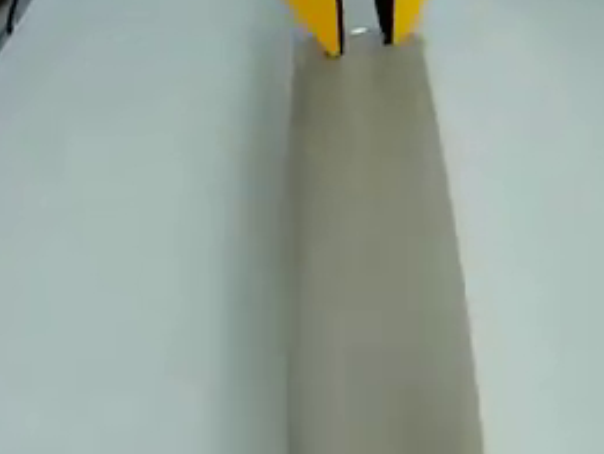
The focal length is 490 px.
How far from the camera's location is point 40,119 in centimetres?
25.7

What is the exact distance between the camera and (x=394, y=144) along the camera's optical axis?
16.8cm

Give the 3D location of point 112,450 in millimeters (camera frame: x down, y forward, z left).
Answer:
(76, 155, 72)

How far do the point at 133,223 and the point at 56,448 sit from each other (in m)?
0.097

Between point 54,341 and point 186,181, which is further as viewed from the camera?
point 186,181

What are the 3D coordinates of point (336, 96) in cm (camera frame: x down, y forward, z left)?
(-5.2, 18.8, -1.2)

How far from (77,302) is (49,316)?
15mm

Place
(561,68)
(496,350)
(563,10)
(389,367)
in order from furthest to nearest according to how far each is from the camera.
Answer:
(563,10)
(561,68)
(496,350)
(389,367)

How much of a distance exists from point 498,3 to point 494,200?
0.507ft

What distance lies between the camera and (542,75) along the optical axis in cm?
22.5

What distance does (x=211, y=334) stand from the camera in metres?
0.172

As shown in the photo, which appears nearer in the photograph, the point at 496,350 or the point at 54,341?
the point at 496,350

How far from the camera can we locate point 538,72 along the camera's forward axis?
0.741ft

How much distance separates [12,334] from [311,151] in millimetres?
149

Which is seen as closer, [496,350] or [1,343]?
[496,350]

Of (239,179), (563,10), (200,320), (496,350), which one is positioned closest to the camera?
(496,350)

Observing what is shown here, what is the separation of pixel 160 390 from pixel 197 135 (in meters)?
0.117

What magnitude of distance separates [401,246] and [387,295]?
1.7cm

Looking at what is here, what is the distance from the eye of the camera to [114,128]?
23.8 cm

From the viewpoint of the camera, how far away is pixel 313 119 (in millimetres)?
186

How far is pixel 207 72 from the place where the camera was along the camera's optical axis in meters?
0.249

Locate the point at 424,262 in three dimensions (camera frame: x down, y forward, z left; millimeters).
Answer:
(10, 145, -37)

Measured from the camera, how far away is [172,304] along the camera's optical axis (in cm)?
18.1
